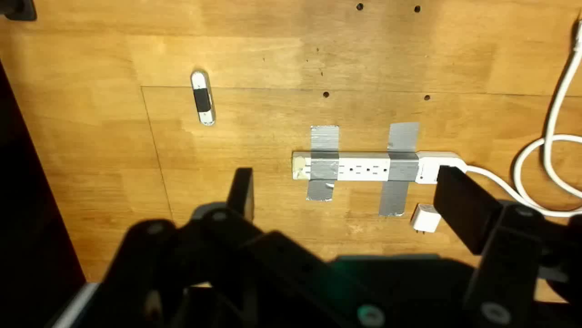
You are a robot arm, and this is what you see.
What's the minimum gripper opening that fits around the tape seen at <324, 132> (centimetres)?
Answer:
4.6 cm.
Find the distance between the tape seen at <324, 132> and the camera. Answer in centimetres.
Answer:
57.1 cm.
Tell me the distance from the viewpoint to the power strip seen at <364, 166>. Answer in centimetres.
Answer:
56.7 cm.
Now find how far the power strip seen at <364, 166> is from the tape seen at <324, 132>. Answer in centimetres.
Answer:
9.0 cm.
